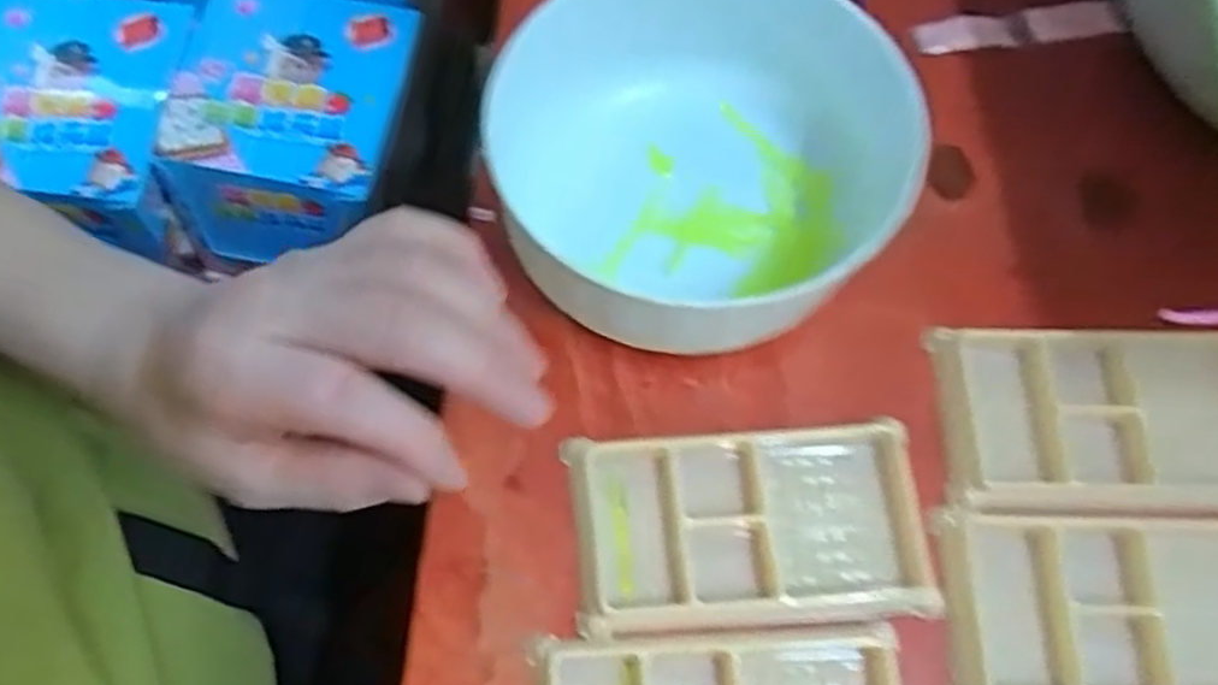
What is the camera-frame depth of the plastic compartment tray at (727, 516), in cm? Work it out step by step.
Edge pixels: (577, 542), (923, 518)
True size parallel to the image plane: about 13.6 cm
Apparent size = sqrt((923 - 577)^2 + (542 - 518)^2) = 347 px
Focal length: about 880 px
Distance from the camera = focal length * true size / apparent size = 880 * 13.6 / 347 = 34.5 cm
